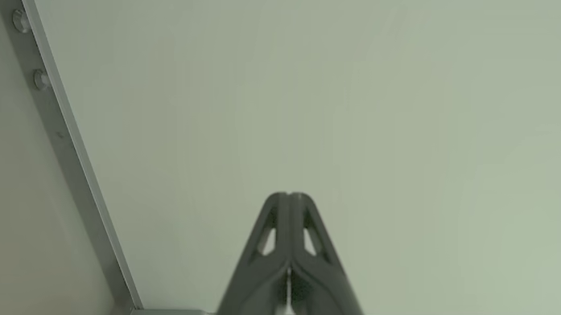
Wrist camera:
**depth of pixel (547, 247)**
Roughly 70.9 centimeters.

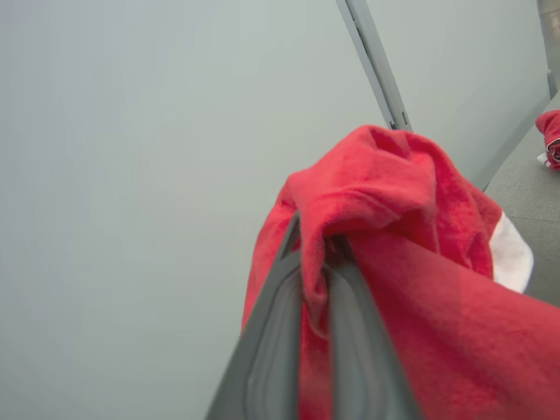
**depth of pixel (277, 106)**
Roughly 56.1 centimeters.

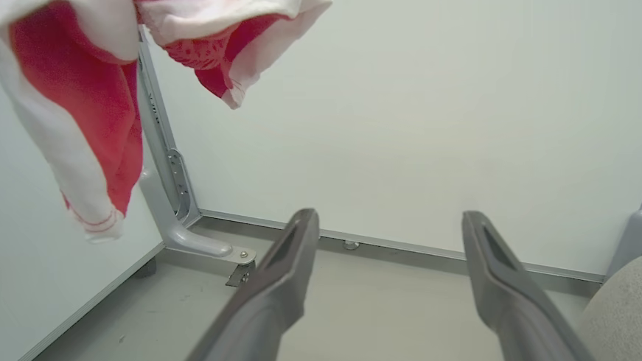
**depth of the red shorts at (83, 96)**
Roughly 17.0 centimeters.

